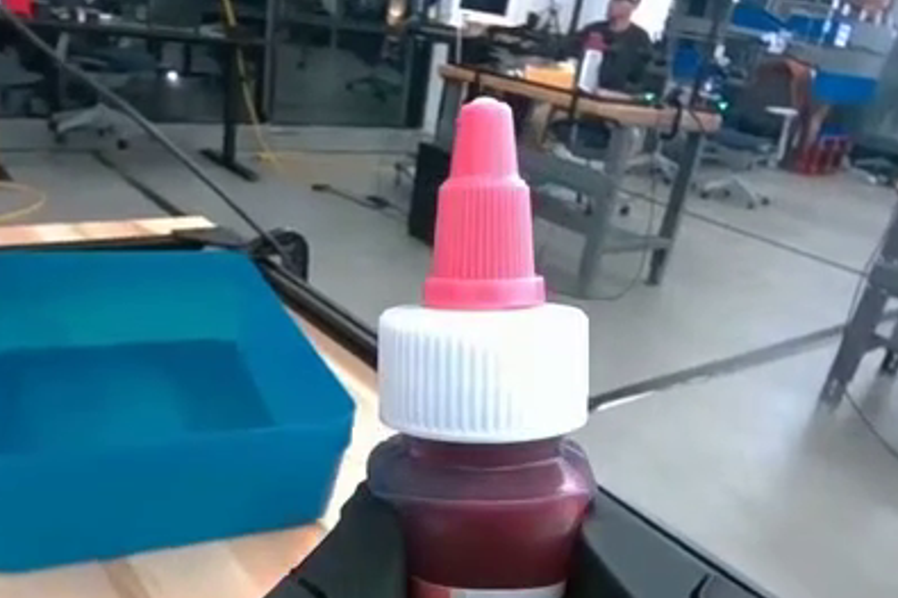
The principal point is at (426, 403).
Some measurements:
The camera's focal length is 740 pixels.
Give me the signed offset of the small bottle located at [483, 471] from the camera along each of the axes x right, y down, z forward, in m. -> 0.007, 0.009, 0.088
